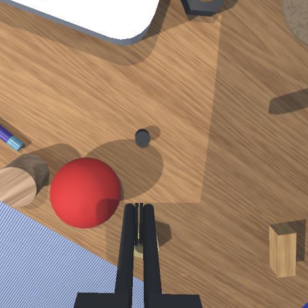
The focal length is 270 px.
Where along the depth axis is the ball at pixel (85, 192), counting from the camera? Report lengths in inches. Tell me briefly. 8.7 inches from the camera.
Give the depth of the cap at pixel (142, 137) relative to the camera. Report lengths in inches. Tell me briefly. 10.4 inches, roughly.
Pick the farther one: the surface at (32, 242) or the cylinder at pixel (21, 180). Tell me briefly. My answer is the surface at (32, 242).
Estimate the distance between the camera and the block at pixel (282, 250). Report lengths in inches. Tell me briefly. It's about 12.0 inches away.
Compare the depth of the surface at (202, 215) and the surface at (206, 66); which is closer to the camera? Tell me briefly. It's the surface at (206, 66).
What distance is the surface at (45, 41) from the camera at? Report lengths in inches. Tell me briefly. I'd estimate 9.6 inches.
